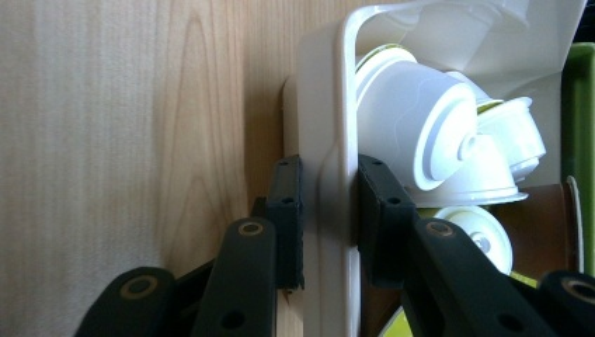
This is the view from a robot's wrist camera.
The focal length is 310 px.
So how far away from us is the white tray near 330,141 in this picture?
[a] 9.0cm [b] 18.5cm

a

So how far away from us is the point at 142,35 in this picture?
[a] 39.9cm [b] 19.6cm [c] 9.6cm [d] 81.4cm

c

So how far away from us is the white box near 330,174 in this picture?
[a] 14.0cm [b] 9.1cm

b

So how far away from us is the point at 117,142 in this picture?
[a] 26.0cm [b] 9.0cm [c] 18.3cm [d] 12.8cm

b

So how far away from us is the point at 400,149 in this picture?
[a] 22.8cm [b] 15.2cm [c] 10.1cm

c

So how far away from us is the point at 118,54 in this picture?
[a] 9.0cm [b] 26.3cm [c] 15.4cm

a

